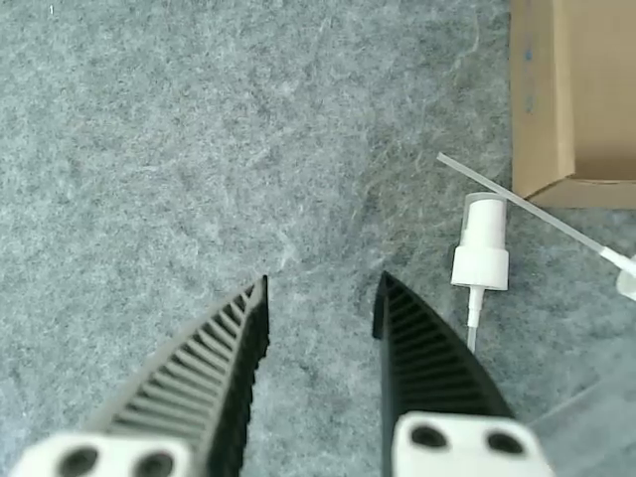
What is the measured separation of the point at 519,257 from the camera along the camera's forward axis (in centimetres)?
19.2

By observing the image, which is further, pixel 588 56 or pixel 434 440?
pixel 588 56

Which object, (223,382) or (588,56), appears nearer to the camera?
(223,382)

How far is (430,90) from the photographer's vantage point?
0.204m

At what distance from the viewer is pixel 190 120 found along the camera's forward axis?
0.215 m

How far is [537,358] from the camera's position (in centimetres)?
18.7

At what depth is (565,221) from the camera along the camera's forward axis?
191 mm

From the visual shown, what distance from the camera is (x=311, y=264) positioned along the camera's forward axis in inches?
7.92

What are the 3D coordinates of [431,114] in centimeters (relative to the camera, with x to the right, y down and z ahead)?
(5.2, -5.8, 20.2)

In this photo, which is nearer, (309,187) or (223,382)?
(223,382)

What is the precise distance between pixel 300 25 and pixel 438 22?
6.4 centimetres

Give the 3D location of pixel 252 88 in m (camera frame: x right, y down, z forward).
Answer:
(-0.031, -0.073, 0.214)

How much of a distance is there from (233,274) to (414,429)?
14.0 cm

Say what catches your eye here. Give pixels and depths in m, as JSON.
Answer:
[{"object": "cardboard box", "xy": [560, 99], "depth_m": 0.152}]

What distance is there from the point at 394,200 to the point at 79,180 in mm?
151

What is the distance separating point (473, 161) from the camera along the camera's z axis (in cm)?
19.8

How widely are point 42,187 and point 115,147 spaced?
0.137ft

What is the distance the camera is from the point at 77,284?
8.41 inches
